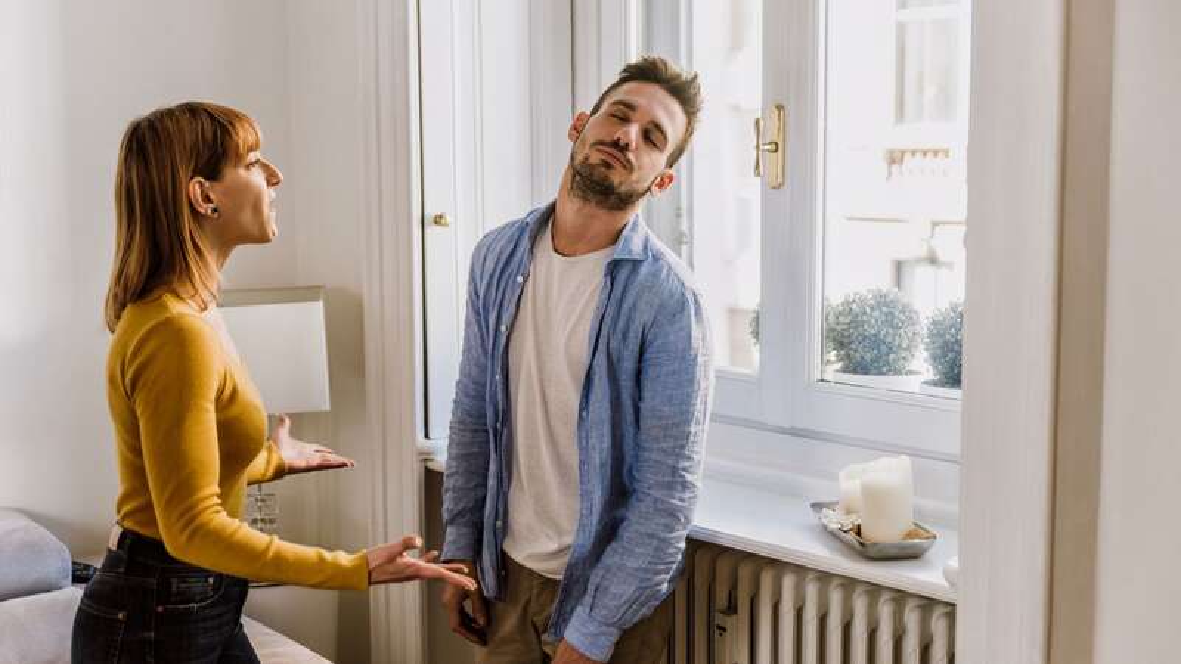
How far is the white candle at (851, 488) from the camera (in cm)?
219.9
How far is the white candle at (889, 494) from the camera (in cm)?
206.1
